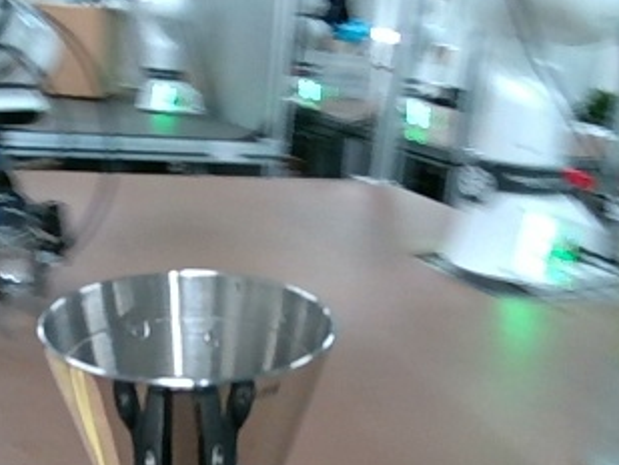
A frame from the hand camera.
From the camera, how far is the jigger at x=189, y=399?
Approximately 10.4 cm.
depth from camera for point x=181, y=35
Looks like 268.0 cm.
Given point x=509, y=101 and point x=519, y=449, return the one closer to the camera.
Point x=519, y=449 sits closer.
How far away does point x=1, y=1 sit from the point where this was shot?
Maybe 69.1 cm.
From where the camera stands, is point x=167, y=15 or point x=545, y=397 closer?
Point x=545, y=397 is closer.
